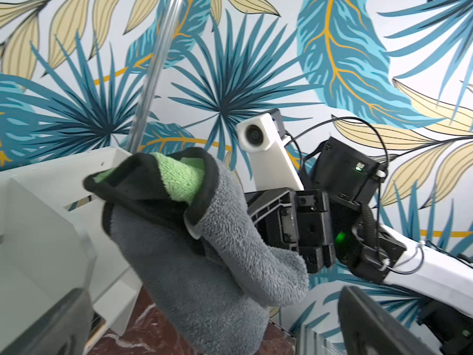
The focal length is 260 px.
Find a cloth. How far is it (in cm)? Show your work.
Pixel: (213, 280)
Edge pixels: (127, 159), (265, 326)
Span in pixels = sqrt((265 - 127)^2 + (326 - 159)^2) = 217 px
Real span ≈ 15.1 cm
Distance from the camera = focal length * real span / span in pixels = 260 * 15.1 / 217 = 18.1 cm
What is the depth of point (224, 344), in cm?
17.9
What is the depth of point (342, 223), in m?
0.31
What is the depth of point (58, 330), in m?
0.08
